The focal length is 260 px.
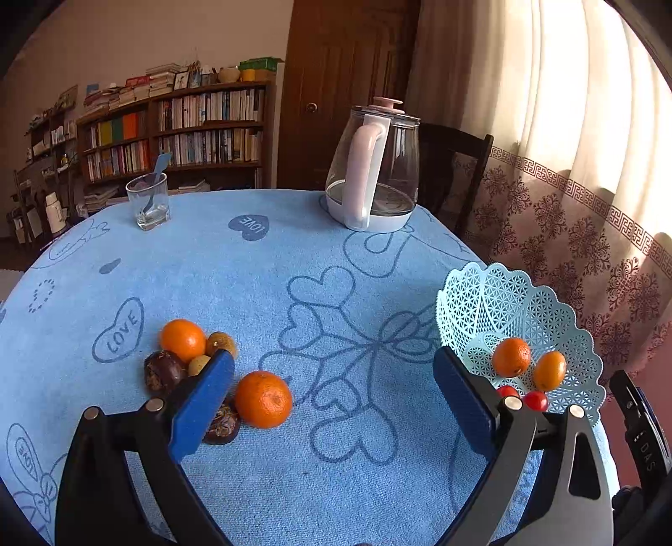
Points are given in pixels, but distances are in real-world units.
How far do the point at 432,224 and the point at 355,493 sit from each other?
17.05 inches

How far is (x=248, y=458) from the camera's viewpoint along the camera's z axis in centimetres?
13.4

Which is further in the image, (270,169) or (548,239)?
(270,169)

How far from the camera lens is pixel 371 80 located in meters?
1.352

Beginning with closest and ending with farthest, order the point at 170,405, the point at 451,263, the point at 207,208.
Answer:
the point at 170,405, the point at 451,263, the point at 207,208

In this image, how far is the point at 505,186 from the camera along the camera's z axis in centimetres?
86.1

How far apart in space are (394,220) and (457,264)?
4.65 inches

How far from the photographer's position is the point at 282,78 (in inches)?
51.07

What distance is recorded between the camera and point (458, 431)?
0.161 m

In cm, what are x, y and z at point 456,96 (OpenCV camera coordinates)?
(67.3, -99.1, 104.3)

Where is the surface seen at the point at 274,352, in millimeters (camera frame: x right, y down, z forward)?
(-49, 63, 207)

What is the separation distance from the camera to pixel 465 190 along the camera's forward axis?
99.7 cm

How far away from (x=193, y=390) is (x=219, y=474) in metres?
0.102

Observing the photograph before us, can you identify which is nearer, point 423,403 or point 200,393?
point 200,393

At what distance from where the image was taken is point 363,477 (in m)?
0.133

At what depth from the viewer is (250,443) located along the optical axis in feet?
0.471

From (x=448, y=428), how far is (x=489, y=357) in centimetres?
9.6

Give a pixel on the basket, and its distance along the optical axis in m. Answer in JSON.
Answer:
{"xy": [525, 303], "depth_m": 0.249}
